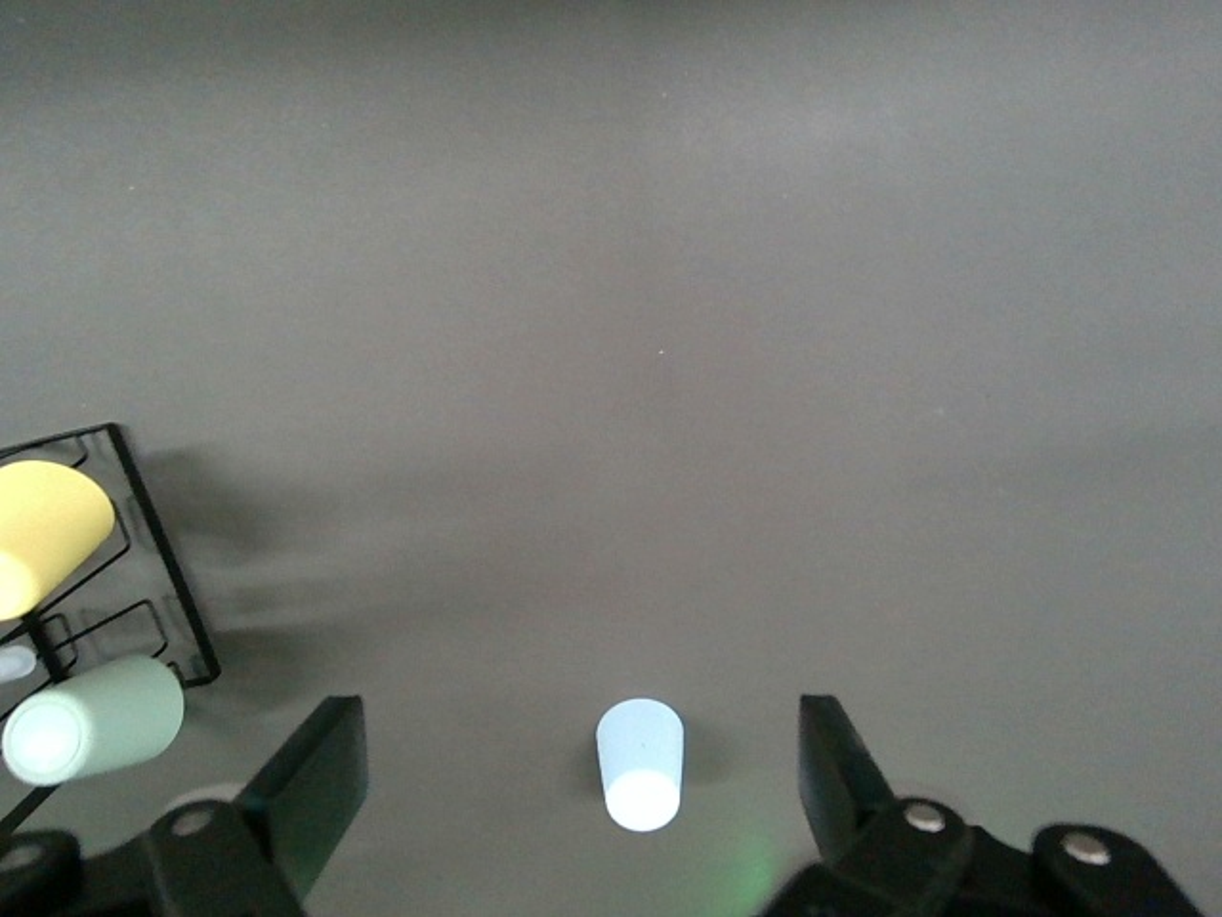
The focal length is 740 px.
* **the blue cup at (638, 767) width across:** 6.6 cm
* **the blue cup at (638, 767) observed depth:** 55.1 cm
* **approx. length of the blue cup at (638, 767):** 10.7 cm
